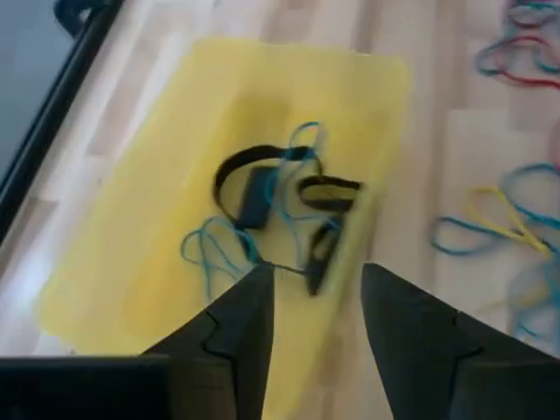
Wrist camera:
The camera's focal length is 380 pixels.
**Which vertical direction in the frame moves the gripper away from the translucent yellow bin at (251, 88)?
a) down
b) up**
a

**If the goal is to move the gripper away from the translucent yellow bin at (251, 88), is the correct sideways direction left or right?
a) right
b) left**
a

